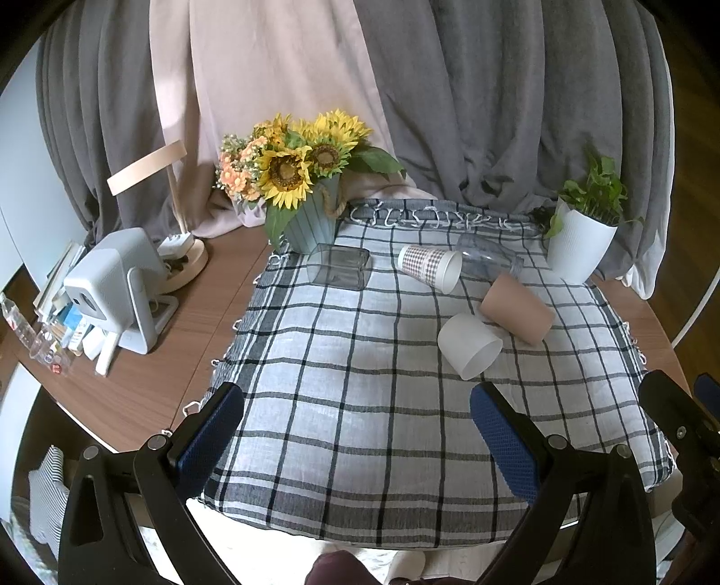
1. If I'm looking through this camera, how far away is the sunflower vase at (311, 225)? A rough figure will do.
Approx. 19 inches
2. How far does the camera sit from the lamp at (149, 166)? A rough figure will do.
Approx. 13 inches
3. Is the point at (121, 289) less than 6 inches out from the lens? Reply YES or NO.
NO
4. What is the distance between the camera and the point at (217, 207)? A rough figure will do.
Approx. 26 inches
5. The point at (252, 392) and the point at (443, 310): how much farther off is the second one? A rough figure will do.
Approx. 3 inches
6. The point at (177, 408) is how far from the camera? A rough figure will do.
Approx. 12 inches
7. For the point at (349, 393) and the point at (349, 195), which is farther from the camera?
The point at (349, 195)
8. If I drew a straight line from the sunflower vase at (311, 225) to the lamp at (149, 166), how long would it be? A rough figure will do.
Approx. 13 inches
